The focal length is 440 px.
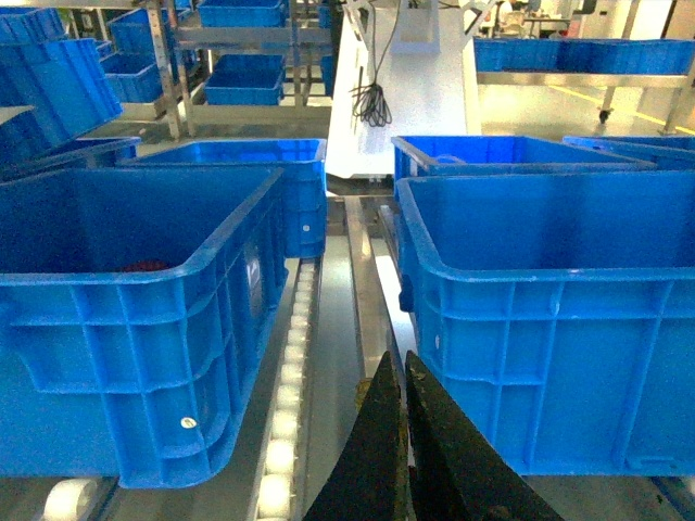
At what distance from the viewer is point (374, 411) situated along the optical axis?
8.2 centimetres

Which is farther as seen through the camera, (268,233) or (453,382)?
(268,233)

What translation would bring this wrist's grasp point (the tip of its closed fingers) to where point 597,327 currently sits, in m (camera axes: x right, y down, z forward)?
(0.141, 0.013, 0.171)

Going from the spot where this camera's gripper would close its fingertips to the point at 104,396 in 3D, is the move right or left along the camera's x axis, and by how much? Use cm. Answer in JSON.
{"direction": "left", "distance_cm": 16.8}

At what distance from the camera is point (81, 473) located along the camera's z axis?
31.4 centimetres

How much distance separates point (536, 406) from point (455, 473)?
256 mm

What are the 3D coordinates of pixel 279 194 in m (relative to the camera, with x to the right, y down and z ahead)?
(-0.108, -0.106, 0.610)

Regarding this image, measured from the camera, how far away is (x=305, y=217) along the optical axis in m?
0.719

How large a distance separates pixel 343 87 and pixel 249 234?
3.632 feet

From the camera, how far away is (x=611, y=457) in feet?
1.017

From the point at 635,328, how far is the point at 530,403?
0.268ft

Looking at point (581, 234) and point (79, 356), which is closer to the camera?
point (79, 356)

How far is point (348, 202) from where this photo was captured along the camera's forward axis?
914 millimetres

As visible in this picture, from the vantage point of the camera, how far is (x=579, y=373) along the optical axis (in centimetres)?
28.6

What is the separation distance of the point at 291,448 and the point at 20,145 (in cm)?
77.9

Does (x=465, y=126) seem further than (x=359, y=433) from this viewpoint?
Yes

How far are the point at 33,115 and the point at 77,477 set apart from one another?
2.493 feet

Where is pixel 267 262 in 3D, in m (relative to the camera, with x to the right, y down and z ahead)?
(-0.107, -0.011, 0.526)

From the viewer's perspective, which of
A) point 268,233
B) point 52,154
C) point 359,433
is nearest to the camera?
point 359,433

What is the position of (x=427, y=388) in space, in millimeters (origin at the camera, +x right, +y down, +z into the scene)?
(14, 23, 86)

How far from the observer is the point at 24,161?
0.759 metres

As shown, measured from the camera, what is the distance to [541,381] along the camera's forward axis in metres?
0.284

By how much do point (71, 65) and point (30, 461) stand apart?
2.835 ft

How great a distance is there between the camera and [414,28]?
1.280 m

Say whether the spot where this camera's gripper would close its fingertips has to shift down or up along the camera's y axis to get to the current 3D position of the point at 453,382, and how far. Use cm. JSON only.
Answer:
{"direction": "down", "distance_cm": 5.2}

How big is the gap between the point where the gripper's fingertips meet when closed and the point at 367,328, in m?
0.407

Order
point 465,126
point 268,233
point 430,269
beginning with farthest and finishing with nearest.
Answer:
point 465,126
point 268,233
point 430,269
